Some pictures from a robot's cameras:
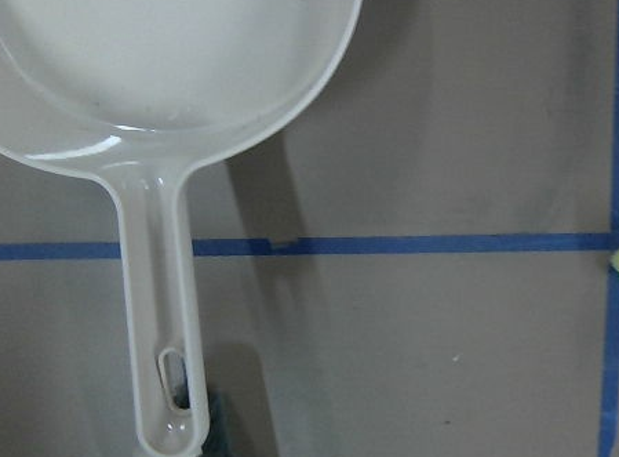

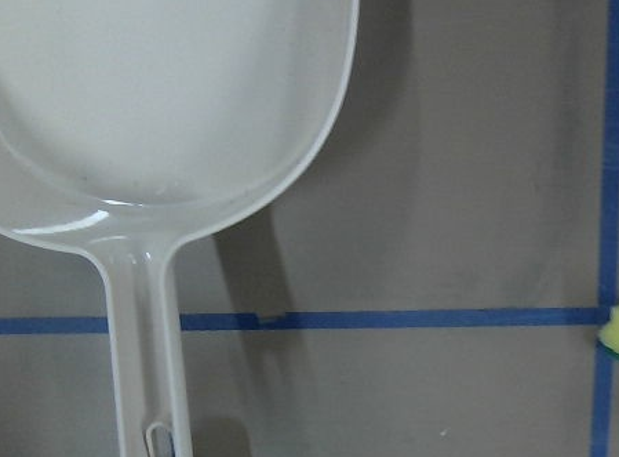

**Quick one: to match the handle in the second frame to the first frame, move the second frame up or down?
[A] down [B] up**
B

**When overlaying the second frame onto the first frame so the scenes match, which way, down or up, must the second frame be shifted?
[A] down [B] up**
B

